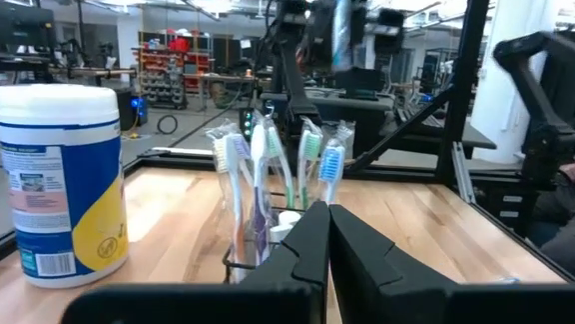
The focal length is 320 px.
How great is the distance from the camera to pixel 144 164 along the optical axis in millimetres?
766

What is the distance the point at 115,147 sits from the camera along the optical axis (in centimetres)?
37.0

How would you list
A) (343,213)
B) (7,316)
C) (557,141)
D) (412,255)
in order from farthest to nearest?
(557,141), (412,255), (7,316), (343,213)

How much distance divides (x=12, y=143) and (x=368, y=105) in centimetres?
88.9

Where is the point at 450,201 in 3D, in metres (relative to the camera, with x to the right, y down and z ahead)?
(0.340, 0.082, 0.658)

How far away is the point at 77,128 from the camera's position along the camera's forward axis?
0.327 metres

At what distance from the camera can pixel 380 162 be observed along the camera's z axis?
2.742ft

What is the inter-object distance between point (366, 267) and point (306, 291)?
0.109ft

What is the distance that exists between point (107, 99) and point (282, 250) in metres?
0.353

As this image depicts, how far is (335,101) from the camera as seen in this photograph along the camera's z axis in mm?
1044

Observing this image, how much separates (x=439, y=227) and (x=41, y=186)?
562mm

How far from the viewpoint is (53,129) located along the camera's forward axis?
1.041 feet

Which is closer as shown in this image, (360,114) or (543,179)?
(543,179)

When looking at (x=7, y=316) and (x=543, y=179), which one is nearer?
(x=7, y=316)

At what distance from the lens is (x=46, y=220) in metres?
0.341

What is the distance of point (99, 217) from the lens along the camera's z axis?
365 mm

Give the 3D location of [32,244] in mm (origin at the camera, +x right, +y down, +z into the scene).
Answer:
(-270, 87, 349)
